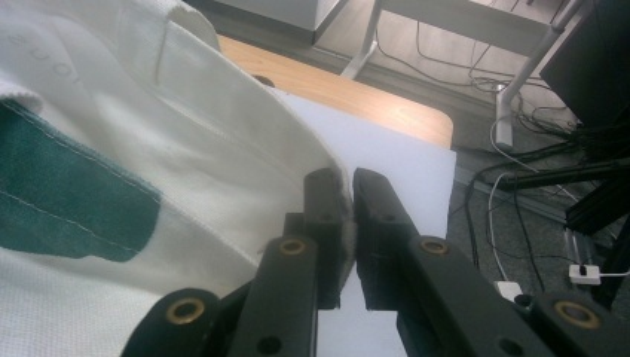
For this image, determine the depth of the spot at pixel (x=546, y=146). The spot at pixel (x=546, y=146) sits about 142.2cm away.
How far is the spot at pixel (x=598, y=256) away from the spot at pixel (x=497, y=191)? Looks like 36.5cm.
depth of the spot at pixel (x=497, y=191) The depth is 119.4cm.
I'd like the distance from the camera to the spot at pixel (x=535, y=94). It's roughly 168.1cm from the lens.
